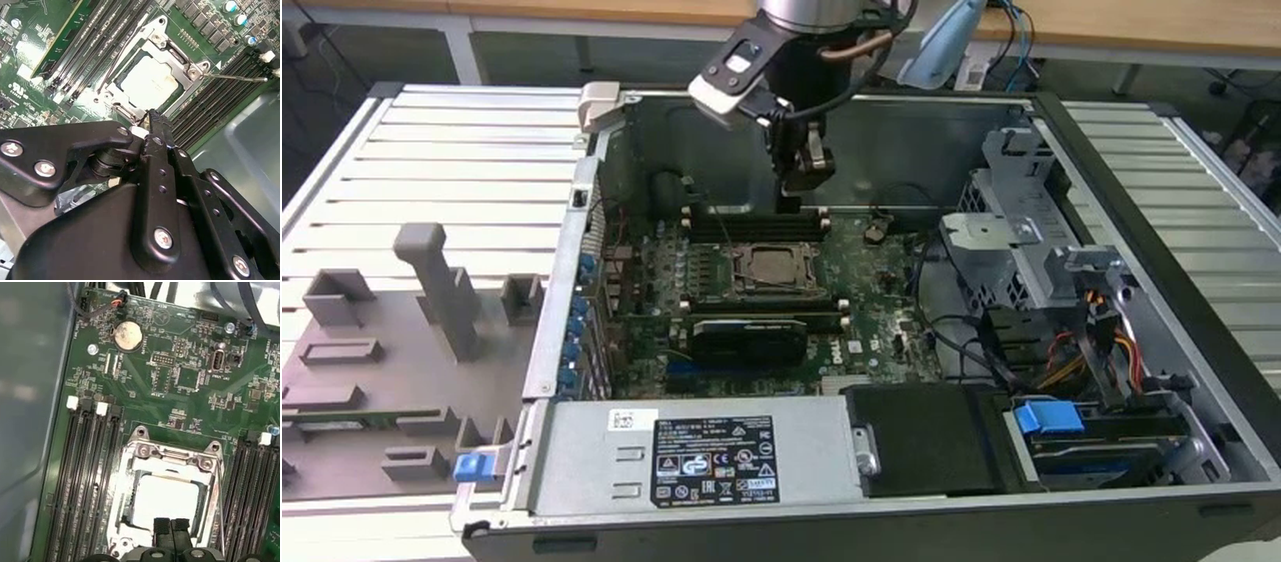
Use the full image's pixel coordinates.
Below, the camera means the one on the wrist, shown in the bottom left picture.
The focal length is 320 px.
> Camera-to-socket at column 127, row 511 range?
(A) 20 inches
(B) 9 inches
(B) 9 inches
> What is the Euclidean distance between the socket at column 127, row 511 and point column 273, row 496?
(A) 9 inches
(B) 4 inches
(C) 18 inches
(B) 4 inches
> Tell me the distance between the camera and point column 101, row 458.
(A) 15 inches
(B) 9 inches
(B) 9 inches
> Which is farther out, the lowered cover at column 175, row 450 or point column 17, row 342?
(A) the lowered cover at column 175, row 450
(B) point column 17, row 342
(A) the lowered cover at column 175, row 450
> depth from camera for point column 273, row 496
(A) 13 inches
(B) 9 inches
(B) 9 inches
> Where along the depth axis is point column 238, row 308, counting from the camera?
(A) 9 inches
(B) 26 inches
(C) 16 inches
(A) 9 inches
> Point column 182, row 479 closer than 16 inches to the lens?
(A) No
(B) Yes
(B) Yes
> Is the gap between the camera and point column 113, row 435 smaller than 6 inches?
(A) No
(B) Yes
(A) No
